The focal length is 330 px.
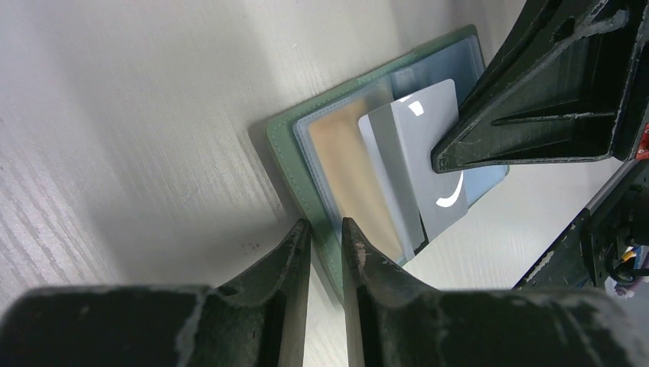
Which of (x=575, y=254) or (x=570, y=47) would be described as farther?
(x=575, y=254)

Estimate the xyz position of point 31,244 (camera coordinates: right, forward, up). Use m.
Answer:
(-0.092, 0.101, -0.019)

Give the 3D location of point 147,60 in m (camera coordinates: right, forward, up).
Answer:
(-0.064, 0.114, 0.043)

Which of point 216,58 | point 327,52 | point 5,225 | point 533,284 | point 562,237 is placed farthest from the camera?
point 562,237

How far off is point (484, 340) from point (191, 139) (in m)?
0.12

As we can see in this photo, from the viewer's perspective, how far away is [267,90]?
13.9cm

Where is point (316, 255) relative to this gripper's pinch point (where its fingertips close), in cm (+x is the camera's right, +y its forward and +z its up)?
(-0.4, 0.7, -1.5)

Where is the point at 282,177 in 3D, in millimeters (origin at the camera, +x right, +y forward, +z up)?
(-21, 145, 3)

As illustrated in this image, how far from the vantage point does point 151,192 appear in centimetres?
11.8

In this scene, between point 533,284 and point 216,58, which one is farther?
point 533,284

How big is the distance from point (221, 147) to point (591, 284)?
0.39 metres

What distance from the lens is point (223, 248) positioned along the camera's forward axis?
5.24 inches

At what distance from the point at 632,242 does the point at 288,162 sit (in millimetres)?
411

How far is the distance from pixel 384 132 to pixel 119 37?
11.3 cm

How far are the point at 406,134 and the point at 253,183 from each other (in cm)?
7.8

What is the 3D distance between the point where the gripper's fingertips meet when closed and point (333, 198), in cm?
1.3

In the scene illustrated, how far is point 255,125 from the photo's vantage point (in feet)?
0.45

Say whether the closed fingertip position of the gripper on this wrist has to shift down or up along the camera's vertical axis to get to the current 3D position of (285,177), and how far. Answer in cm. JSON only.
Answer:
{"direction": "up", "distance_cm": 2.2}

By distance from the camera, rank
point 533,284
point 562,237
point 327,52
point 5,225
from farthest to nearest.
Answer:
point 562,237 > point 533,284 > point 327,52 > point 5,225

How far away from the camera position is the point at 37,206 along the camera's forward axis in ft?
0.33

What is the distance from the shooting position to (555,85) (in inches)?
5.89

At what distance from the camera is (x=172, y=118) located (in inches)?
4.72

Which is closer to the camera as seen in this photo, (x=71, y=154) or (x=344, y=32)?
(x=71, y=154)

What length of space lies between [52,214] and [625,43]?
21.6 cm

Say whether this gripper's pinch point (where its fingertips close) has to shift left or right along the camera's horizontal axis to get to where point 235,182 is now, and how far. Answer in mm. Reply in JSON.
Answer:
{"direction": "left", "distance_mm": 36}

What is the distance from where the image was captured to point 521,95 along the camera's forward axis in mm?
153

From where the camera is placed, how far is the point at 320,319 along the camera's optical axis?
16.1 cm
